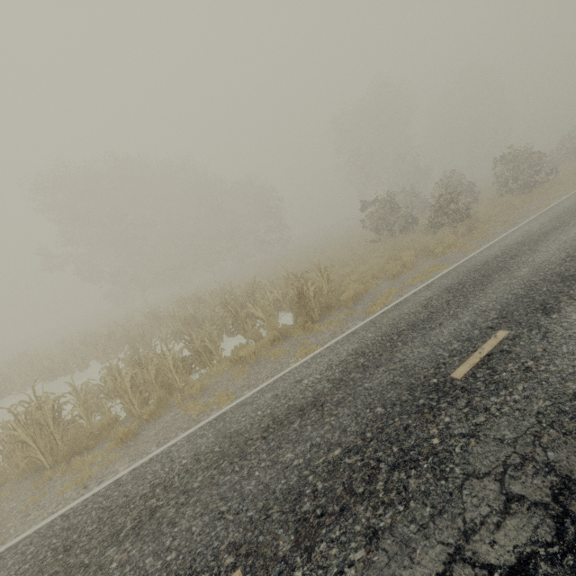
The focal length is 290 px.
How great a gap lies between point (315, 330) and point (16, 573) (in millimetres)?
7796

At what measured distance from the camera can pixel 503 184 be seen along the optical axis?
20.7m

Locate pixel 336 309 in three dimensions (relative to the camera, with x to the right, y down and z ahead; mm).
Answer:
(1877, 824, 11227)

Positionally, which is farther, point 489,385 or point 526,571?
point 489,385

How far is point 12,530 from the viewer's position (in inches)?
214

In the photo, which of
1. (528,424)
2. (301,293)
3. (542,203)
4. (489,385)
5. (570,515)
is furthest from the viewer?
(542,203)

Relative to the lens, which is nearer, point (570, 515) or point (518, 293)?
point (570, 515)

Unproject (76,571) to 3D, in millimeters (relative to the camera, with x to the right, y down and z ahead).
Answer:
(-2822, 3797, 3852)

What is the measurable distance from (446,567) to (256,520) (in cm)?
216

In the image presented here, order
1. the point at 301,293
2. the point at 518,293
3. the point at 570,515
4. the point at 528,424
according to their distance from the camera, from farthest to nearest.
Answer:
the point at 301,293 → the point at 518,293 → the point at 528,424 → the point at 570,515

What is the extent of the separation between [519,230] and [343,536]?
1392cm

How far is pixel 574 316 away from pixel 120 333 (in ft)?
66.9

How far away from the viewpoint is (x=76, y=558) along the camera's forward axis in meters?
4.07

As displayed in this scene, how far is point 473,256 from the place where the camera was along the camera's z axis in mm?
11148

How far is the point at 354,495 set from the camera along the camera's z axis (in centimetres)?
352

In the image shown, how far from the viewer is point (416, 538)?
9.47 feet

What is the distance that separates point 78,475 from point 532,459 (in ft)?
26.8

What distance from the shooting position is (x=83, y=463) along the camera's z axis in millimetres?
6828

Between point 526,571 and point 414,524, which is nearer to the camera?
point 526,571

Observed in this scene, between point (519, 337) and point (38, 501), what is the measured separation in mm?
10189

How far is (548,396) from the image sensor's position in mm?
3932

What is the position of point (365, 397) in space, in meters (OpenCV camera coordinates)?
(1.41, 1.97, 5.20)

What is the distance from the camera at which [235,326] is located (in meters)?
11.9
